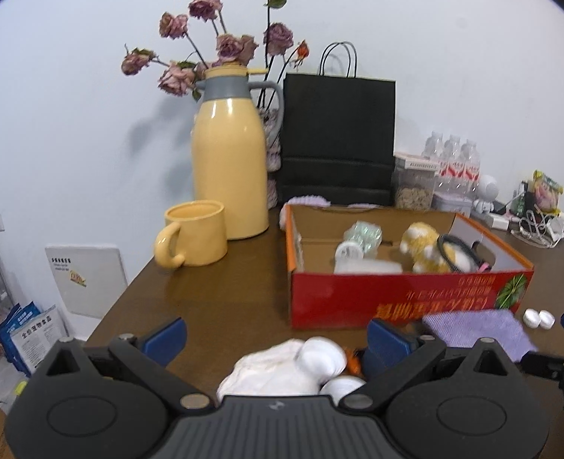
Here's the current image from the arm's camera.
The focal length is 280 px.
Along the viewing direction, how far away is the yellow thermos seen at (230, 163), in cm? 45.2
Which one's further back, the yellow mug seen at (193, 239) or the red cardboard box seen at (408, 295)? yellow mug
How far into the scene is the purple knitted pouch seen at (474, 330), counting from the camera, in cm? 22.5
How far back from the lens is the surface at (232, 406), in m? 0.054
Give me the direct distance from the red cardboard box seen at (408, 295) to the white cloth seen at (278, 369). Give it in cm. 14.8
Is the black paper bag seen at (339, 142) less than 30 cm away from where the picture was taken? No.
